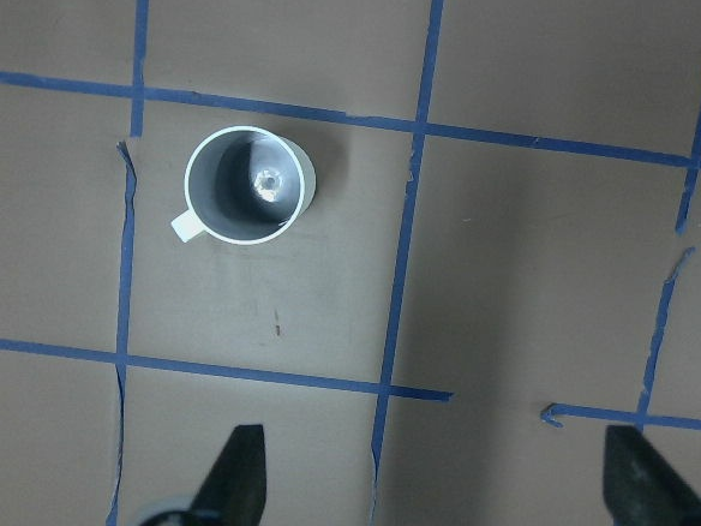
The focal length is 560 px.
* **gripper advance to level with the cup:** 33.1 centimetres.
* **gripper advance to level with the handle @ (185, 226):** 32.2 centimetres.
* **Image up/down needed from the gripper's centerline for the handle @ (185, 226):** Up.
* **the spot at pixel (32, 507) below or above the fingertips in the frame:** Below.
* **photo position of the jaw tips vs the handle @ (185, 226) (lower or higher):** Lower.
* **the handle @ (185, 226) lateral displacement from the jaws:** 18.6 centimetres to the left.
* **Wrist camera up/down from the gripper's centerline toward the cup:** Up.
